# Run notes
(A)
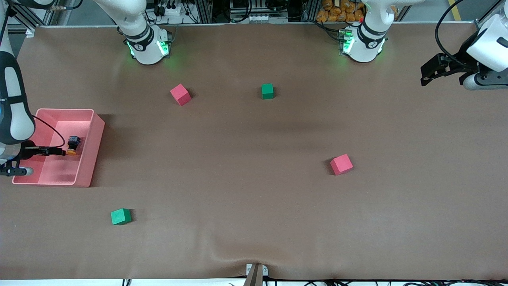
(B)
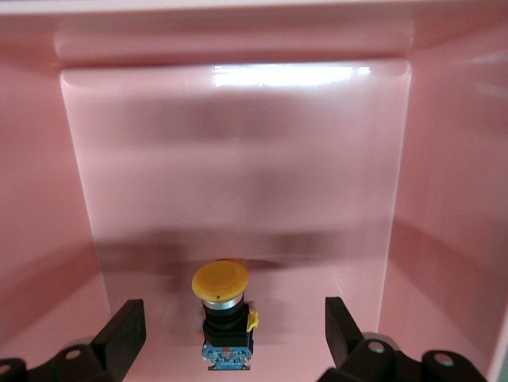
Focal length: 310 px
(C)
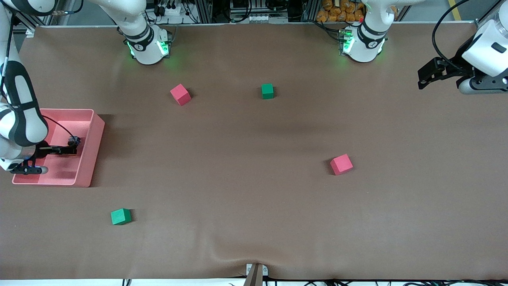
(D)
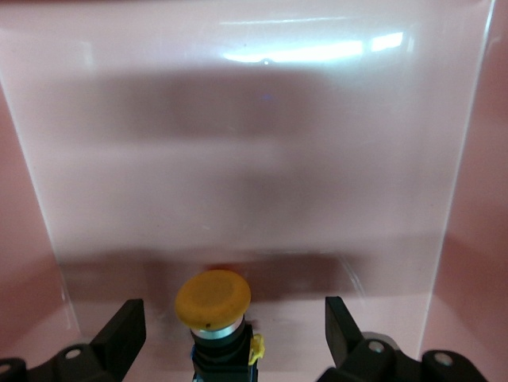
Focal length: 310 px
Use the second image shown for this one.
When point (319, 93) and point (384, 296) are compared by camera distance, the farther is point (384, 296).
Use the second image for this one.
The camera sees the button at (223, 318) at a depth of 0.21 meters.
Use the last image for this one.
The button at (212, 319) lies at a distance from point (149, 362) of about 0.10 meters.
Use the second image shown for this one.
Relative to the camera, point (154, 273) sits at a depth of 0.24 meters.
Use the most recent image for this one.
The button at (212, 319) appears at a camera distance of 0.15 meters.
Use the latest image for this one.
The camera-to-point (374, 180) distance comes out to 0.15 meters.
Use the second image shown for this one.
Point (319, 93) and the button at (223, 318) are 0.16 meters apart.
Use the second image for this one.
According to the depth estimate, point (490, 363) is 0.14 meters from the camera.
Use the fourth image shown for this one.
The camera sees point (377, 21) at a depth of 0.13 meters.
